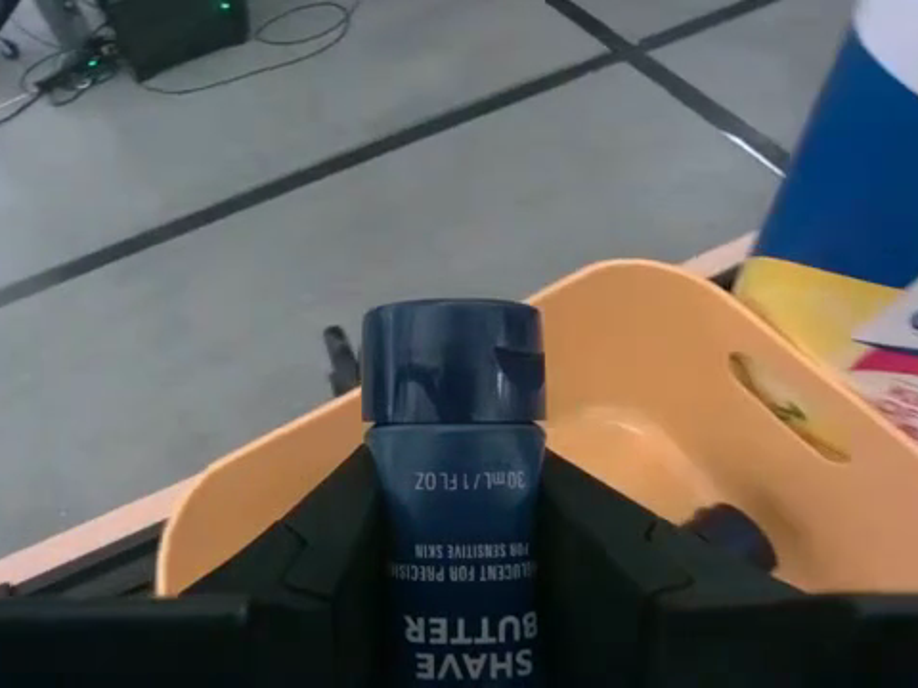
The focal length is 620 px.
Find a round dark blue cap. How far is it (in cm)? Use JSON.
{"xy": [454, 356], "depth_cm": 8.6}
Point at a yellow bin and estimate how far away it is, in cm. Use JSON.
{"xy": [874, 524], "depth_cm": 18.5}
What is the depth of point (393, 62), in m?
2.119
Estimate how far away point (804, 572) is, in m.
0.215
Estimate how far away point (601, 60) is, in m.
1.940
